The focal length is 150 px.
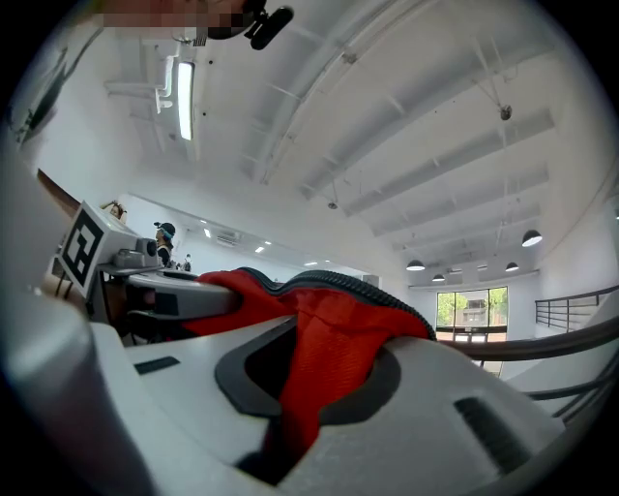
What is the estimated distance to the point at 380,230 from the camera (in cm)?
480.2

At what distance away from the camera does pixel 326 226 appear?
165.10 inches

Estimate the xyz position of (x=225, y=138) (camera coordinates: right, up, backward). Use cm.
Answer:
(-160.9, 203.6, -220.4)

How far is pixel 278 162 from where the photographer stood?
256.3 centimetres

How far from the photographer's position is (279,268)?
27.296 ft

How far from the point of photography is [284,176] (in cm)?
330.1

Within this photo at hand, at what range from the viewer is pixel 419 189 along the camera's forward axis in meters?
2.910

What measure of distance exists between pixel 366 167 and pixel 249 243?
6.652 metres

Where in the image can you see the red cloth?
(334, 354)

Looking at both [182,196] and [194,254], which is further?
[194,254]

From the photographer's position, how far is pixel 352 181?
10.674ft

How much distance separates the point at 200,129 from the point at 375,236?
19.455 feet

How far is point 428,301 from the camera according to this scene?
19.400ft

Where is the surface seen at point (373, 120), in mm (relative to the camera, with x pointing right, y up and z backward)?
(1008, 1948, -1782)

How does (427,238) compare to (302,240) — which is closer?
(302,240)

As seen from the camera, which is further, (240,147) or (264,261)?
(264,261)

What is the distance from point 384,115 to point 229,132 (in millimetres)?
2652

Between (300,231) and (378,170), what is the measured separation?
7.705ft
